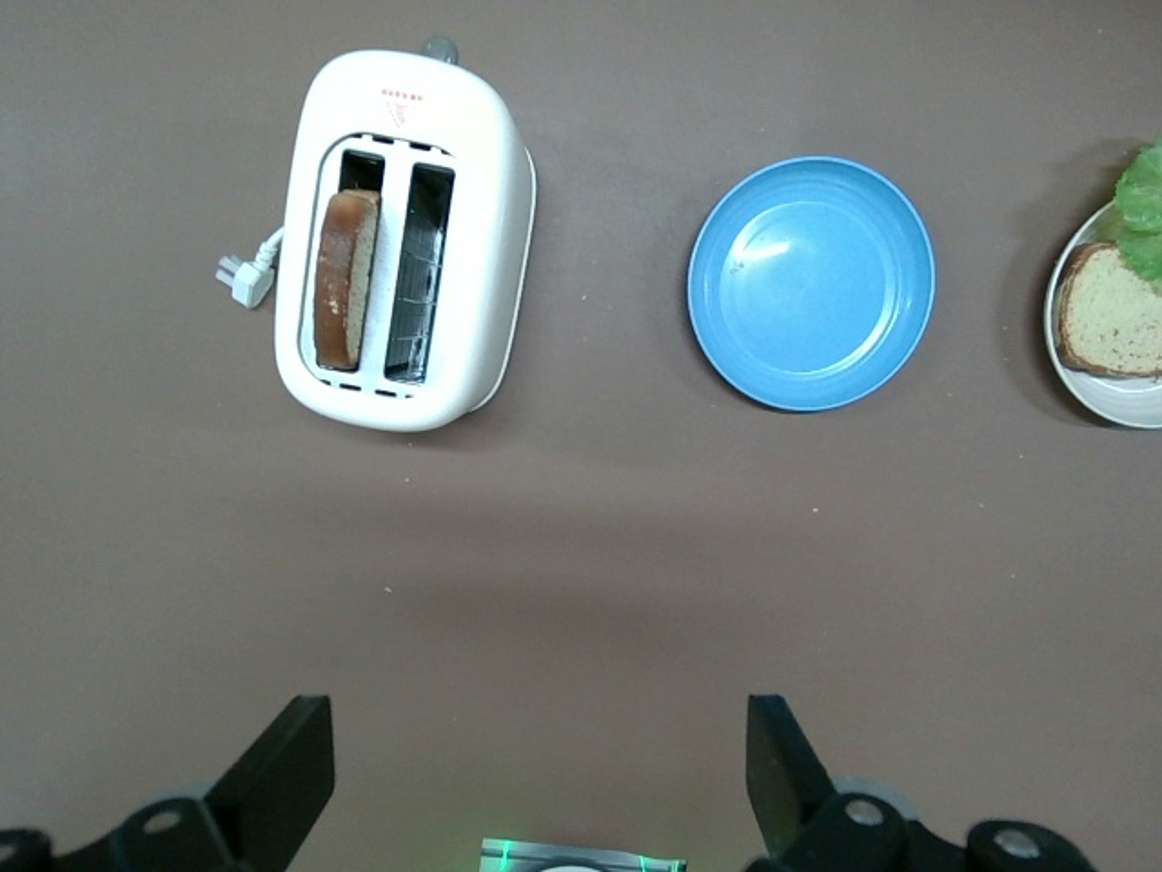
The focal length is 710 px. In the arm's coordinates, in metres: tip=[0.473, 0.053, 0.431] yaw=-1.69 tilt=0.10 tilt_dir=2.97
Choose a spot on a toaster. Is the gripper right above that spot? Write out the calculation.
Toaster: pixel (405, 137)
Going straight down, the gripper lands at: (577, 417)
Gap right in the picture ≈ -0.093 m
Gap up in the picture ≈ 0.191 m
Picture right, in the arm's axes = (cos(yaw), sin(yaw)) = (cos(-1.69), sin(-1.69)) = (-0.119, -0.993)
Picture up, in the arm's axes = (-sin(yaw), cos(yaw)) = (0.993, -0.119)
Move = gap right · picture right + gap up · picture up = -0.093 · (-0.119, -0.993) + 0.191 · (0.993, -0.119) = (0.201, 0.070) m
Target = tip + move = (0.473, 0.053) + (0.201, 0.070) = (0.674, 0.123) m
Length of the move = √(0.201² + 0.070²) = 0.213 m
Lined up (within 0.02 m)? 0.213 ≥ 0.02, so no
